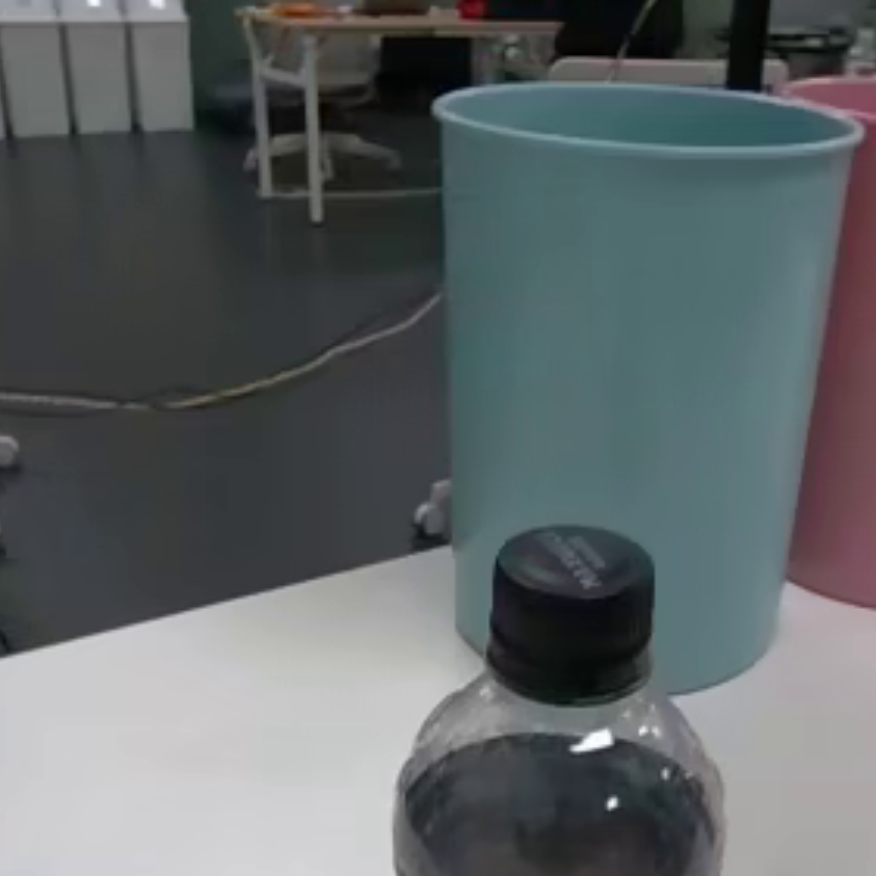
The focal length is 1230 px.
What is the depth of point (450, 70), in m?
6.36
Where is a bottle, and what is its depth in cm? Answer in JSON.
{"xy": [559, 852], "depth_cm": 22.6}
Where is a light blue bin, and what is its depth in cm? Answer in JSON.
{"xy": [649, 319], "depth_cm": 43.0}
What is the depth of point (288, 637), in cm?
53.7
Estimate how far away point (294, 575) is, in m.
2.29
